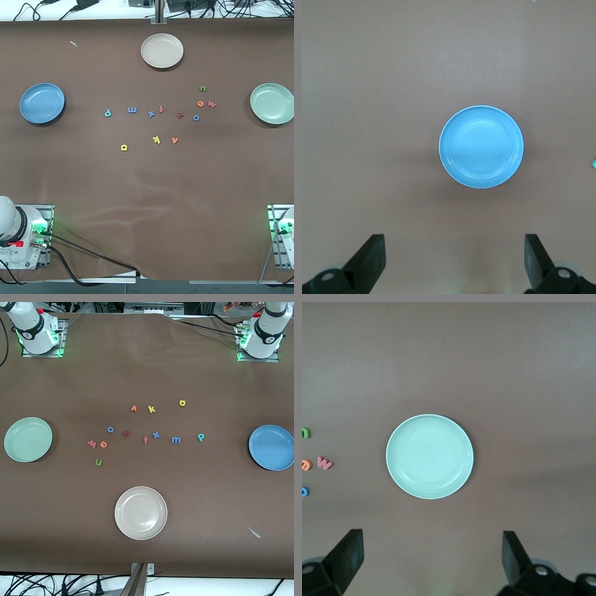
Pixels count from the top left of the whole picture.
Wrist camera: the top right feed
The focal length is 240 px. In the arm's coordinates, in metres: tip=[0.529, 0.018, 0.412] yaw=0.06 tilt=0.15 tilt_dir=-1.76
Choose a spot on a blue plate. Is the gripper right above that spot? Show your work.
Blue plate: at (481, 148)
Where the gripper would land: (472, 135)
Gap right in the image ≈ 0.020 m
Gap up in the image ≈ -0.029 m
Image right, in the arm's axes = (cos(yaw), sin(yaw)) = (cos(0.06), sin(0.06)) = (0.998, 0.060)
Image up, in the arm's axes = (-sin(yaw), cos(yaw)) = (-0.060, 0.998)
Move = gap right * image right + gap up * image up = 0.020 * (0.998, 0.060) + (-0.029) * (-0.060, 0.998) = (0.022, -0.028) m
Goal = tip + move = (0.529, 0.018) + (0.022, -0.028) = (0.551, -0.010) m
Length of the move = sqrt(0.022^2 + (-0.028)^2) = 0.036 m
Lined up (within 0.02 m)? 0.036 >= 0.02, so no
